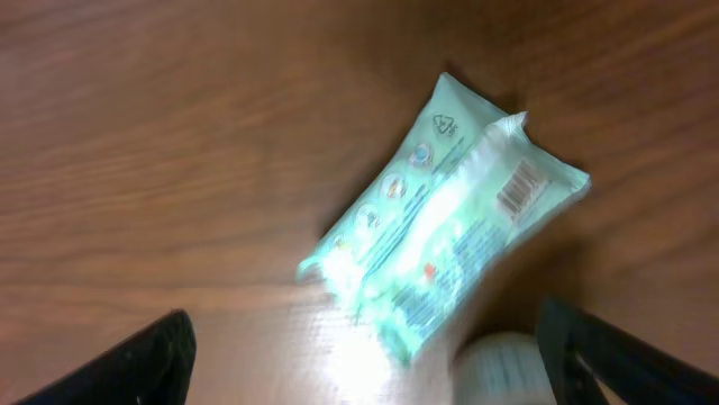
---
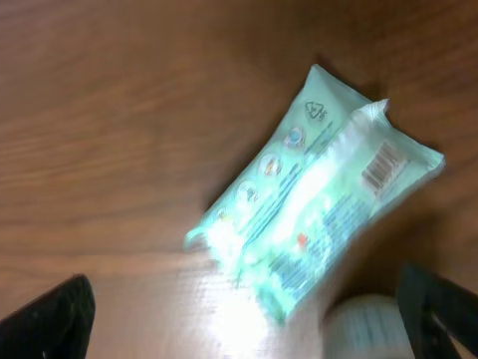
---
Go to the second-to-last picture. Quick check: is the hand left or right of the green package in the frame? Left.
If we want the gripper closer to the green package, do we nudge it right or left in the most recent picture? Right.
